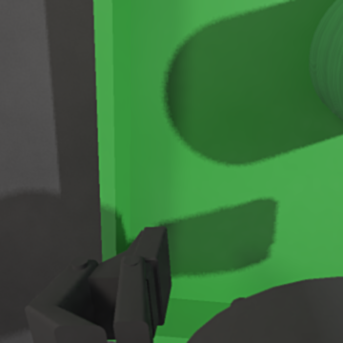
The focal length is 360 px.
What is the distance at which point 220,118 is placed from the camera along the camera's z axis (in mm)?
160

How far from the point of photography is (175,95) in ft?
0.519

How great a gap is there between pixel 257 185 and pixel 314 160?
29mm

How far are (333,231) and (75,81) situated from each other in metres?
0.142

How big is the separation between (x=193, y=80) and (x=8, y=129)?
0.090 meters

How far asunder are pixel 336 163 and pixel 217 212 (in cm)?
6.2

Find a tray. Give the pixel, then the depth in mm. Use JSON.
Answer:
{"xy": [253, 158], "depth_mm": 165}

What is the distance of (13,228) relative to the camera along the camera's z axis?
0.201 m

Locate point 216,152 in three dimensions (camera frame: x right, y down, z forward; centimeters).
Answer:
(2.1, -0.9, 16.6)

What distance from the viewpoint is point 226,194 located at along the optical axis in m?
0.174

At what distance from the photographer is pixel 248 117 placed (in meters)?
0.158

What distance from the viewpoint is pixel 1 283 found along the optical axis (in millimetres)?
217

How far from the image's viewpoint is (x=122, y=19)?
0.447 ft

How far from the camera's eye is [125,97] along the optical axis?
5.99 inches

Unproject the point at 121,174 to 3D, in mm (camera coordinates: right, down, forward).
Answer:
(-21, 1, 159)
